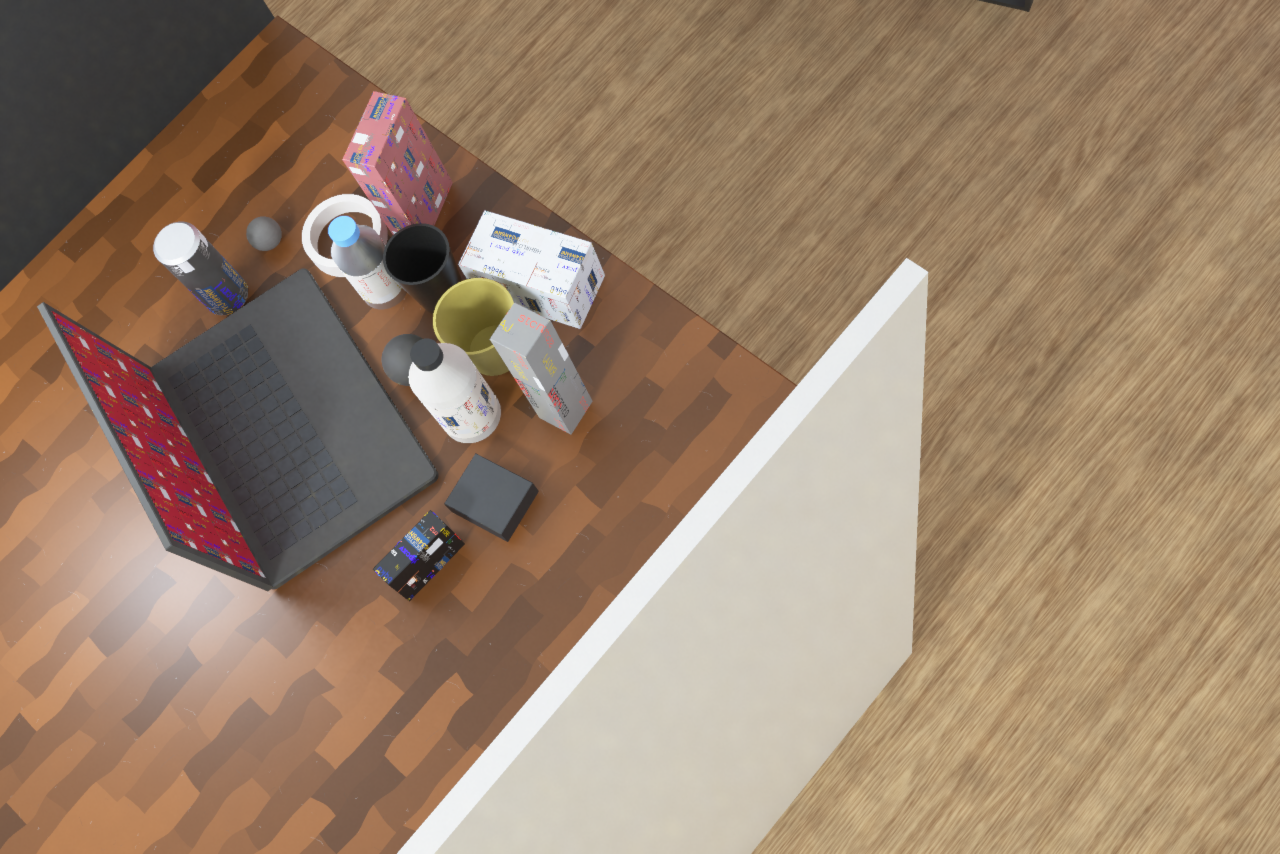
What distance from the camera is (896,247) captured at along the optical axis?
2.555 m

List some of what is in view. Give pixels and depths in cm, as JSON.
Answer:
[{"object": "bottle", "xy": [453, 390], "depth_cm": 142.8}]

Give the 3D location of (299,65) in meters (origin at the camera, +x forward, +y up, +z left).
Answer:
(1.764, 0.447, 0.421)

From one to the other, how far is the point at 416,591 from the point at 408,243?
0.378 meters

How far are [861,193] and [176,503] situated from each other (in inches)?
61.37

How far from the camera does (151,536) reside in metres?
1.563

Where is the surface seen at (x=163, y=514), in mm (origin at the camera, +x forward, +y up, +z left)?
(1357, -83, 454)

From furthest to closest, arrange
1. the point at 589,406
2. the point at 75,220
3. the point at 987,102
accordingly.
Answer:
1. the point at 987,102
2. the point at 75,220
3. the point at 589,406

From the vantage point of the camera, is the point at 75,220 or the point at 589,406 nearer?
the point at 589,406

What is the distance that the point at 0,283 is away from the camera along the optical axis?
1776 mm

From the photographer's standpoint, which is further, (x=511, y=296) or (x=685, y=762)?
(x=511, y=296)

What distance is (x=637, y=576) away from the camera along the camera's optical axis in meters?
1.018

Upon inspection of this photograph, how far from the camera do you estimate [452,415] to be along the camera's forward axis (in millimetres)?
1465

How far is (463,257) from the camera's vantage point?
153.4 centimetres

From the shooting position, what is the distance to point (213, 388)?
1.603 meters

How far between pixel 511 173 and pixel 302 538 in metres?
1.375

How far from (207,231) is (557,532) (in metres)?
0.588

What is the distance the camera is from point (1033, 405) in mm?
2406
